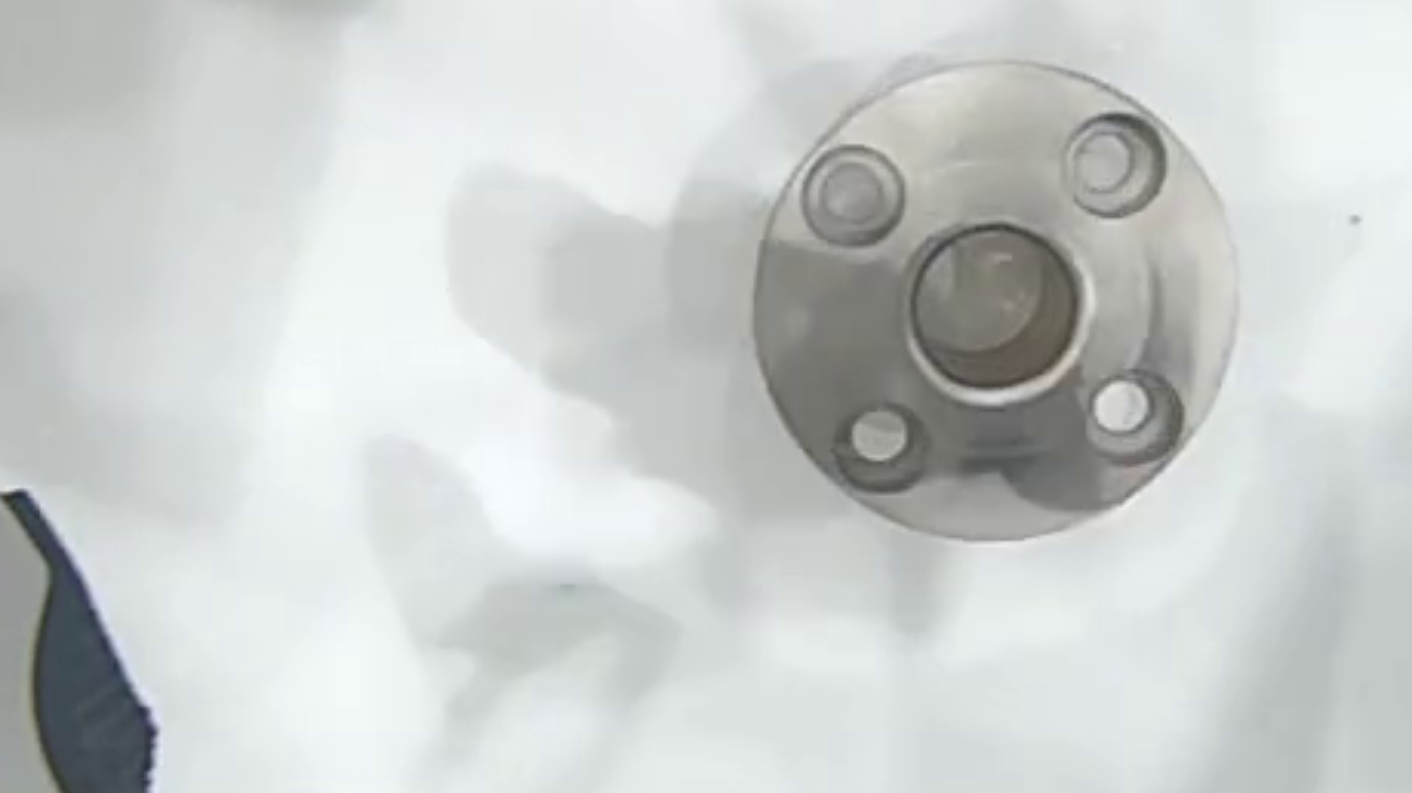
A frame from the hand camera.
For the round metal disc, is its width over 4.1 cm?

yes

